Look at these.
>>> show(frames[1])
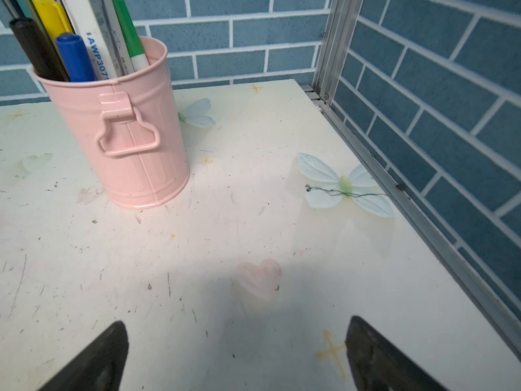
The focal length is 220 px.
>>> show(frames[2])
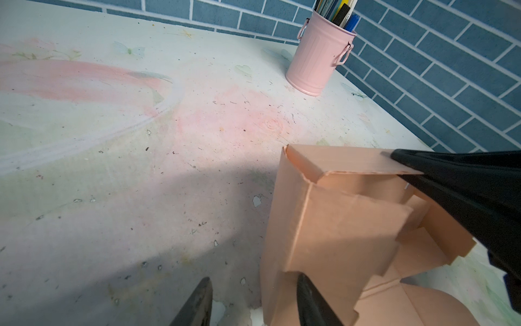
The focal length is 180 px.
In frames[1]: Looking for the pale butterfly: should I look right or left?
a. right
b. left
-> a
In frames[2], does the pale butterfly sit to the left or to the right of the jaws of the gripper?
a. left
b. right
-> a
